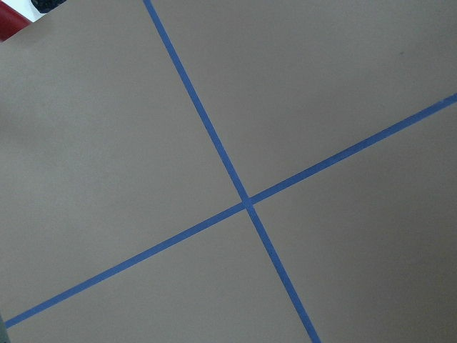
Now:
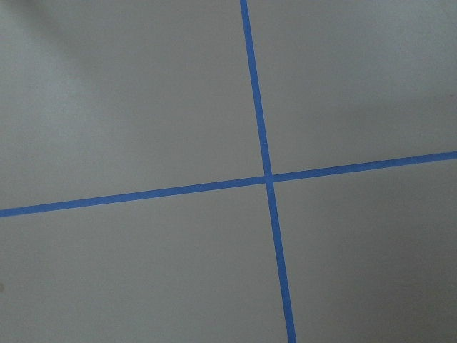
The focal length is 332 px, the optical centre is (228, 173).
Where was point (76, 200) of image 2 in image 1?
[81, 283]
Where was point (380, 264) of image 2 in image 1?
[384, 250]
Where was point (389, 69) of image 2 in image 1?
[328, 50]
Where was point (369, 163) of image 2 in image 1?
[340, 153]
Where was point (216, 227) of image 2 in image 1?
[214, 267]
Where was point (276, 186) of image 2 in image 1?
[257, 208]
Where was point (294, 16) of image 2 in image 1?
[217, 33]
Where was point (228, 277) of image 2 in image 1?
[241, 311]
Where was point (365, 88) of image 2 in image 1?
[311, 79]
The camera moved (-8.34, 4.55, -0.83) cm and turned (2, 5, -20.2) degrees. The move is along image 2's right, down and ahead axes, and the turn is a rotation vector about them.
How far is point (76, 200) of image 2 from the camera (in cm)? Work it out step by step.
In image 1: (81, 283)
Lens distortion: small
With the camera's turn undone = (81, 283) rotated by (-2, -5, 20.2) degrees = (10, 235)
Parallax in x = 10 - 76 = -66 px
Pixels from centre = 10 - 228 = -218 px
Depth = (focal length × move right - pixels from centre × move ahead) / parallax = (332 × (-8.34) - (-218) × (-0.83)) / (-66) = (-2768.88 - 180.94) / (-66) = -2949.82 / (-66) = 44.7 cm
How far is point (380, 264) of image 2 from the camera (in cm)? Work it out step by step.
In image 1: (384, 250)
Lens distortion: small
With the camera's turn undone = (384, 250) rotated by (-2, -5, 20.2) degrees = (315, 303)
Parallax in x = 315 - 380 = -65 px
Pixels from centre = 315 - 228 = 87 px
Depth = (focal length × move right - pixels from centre × move ahead) / parallax = (332 × (-8.34) - 87 × (-0.83)) / (-65) = (-2768.88 - (-72.21)) / (-65) = -2696.67 / (-65) = 41.5 cm
